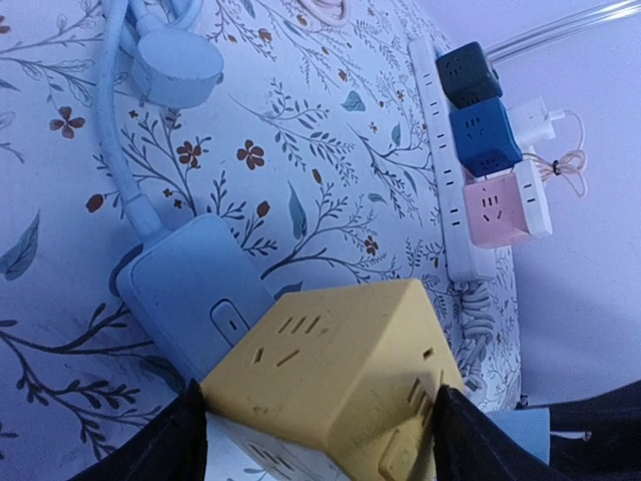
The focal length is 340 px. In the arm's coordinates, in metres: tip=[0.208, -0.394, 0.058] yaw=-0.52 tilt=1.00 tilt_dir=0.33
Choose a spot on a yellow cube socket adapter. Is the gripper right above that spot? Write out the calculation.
Yellow cube socket adapter: pixel (326, 391)
Spot straight below the gripper: (319, 409)
Gap right in the image ≈ -0.017 m (measured parallel to the ground, though from here the point appears right of the landing spot)
Gap up in the image ≈ 0.012 m
Image right, in the arm's axes = (cos(yaw), sin(yaw)) = (cos(-0.52), sin(-0.52)) = (0.868, -0.497)
Image up, in the arm's axes = (-sin(yaw), cos(yaw)) = (0.497, 0.868)
Move = gap right × image right + gap up × image up = -0.017 × (0.868, -0.497) + 0.012 × (0.497, 0.868) = (-0.009, 0.019) m
Goal = tip + move = (0.208, -0.394) + (-0.009, 0.019) = (0.199, -0.375) m
Length of the move = √((-0.009)² + 0.019²) = 0.021 m
Lined up (within 0.02 m)? 0.021 ≥ 0.02, so no
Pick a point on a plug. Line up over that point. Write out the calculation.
Plug: pixel (176, 69)
Spot straight below the gripper: (319, 409)
Gap right in the image ≈ -0.046 m
Gap up in the image ≈ 0.113 m
Image right, in the arm's axes = (cos(yaw), sin(yaw)) = (cos(-0.52), sin(-0.52)) = (0.868, -0.497)
Image up, in the arm's axes = (-sin(yaw), cos(yaw)) = (0.497, 0.868)
Move = gap right × image right + gap up × image up = -0.046 × (0.868, -0.497) + 0.113 × (0.497, 0.868) = (0.016, 0.121) m
Goal = tip + move = (0.208, -0.394) + (0.016, 0.121) = (0.224, -0.273) m
Length of the move = √(0.016² + 0.121²) = 0.122 m
Lined up already (within 0.02 m)? 0.122 ≥ 0.02, so no
